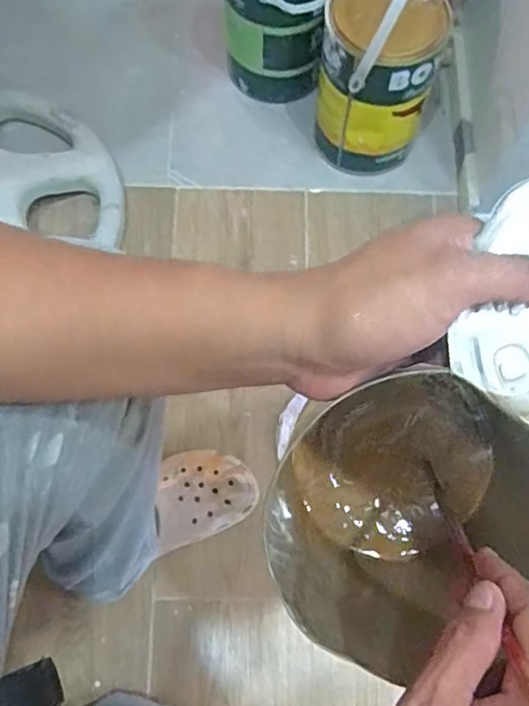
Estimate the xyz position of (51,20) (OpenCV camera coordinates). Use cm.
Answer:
(-36.2, -55.8, 108.5)

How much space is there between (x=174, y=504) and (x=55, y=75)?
774 mm

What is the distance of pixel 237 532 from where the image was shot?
2.524 feet

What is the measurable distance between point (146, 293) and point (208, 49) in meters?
0.913

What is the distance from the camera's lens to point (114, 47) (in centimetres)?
108.4

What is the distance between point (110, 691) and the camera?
0.696 m

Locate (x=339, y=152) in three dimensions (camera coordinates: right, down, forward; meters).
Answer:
(0.116, -0.301, 0.940)

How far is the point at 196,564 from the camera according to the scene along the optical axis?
2.489ft

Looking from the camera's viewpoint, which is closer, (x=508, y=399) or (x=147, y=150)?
(x=508, y=399)

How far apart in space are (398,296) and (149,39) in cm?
101.0

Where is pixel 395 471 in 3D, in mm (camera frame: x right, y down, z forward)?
(109, 100, 483)

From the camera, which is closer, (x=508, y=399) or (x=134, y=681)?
(x=508, y=399)

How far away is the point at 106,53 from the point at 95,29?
0.057 m

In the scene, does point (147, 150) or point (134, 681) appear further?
point (147, 150)

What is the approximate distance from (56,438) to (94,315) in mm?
119

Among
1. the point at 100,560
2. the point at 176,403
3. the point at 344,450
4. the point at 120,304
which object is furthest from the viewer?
the point at 176,403

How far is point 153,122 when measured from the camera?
101.4 centimetres

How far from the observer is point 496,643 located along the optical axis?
22.6 centimetres

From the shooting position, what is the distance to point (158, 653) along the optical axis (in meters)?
0.717

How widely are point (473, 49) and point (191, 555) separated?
927mm

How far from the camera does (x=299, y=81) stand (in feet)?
3.310

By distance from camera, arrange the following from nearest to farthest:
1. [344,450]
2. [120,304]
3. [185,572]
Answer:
[120,304]
[344,450]
[185,572]

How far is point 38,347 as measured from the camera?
277 mm
